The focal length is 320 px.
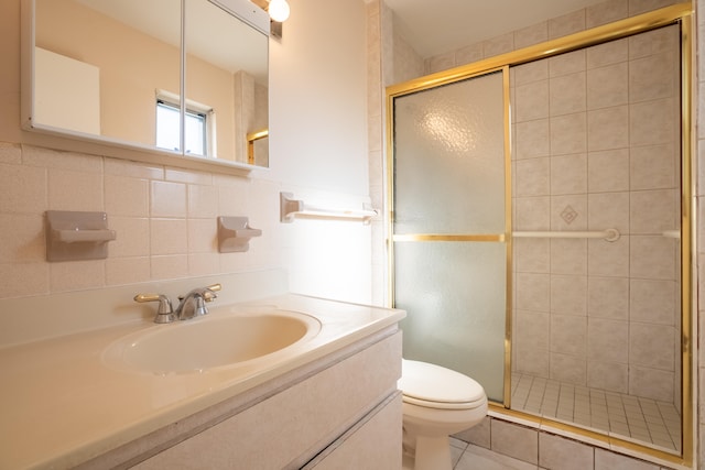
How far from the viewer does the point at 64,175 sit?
2.35ft

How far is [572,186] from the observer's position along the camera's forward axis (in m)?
1.98

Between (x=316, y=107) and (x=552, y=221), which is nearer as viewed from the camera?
(x=316, y=107)

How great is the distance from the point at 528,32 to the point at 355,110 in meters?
1.30

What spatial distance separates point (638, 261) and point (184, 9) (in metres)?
2.40

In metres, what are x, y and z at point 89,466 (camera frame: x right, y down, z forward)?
(-0.29, 0.25, 0.35)

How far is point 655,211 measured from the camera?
1.74m

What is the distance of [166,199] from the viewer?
895 mm

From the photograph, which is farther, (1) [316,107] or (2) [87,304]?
(1) [316,107]

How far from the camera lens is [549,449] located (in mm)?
1389

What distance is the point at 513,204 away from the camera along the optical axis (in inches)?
85.0

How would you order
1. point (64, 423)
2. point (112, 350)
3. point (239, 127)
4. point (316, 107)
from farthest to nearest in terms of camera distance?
point (316, 107) > point (239, 127) > point (112, 350) > point (64, 423)

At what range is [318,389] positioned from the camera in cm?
64

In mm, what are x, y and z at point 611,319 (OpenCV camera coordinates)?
(1529, 500, 1877)

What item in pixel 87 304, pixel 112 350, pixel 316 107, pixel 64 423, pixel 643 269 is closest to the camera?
pixel 64 423

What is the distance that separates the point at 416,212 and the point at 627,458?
1340mm

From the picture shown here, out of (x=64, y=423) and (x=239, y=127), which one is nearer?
(x=64, y=423)

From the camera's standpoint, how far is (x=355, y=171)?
172 cm

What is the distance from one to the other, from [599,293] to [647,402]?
0.60 m

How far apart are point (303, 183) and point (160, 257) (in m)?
0.64

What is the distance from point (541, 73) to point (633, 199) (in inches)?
37.7

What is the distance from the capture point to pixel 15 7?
0.67 m

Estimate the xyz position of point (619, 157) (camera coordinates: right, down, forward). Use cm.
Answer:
(155, -45, 184)
